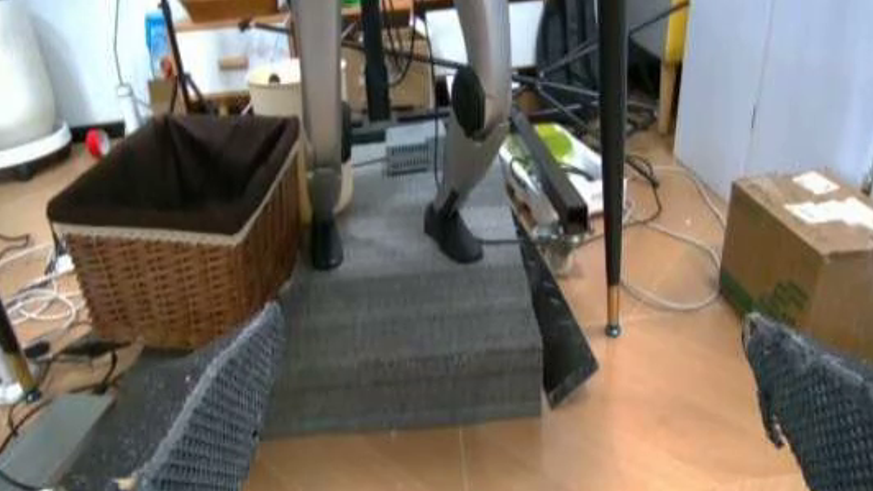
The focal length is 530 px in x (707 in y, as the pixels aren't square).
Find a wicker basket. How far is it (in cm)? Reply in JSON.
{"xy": [161, 288], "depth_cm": 92.7}
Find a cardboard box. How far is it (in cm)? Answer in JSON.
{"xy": [822, 258], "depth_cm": 92.2}
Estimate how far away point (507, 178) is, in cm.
173.9
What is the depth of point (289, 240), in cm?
119.6
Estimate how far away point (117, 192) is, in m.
1.01
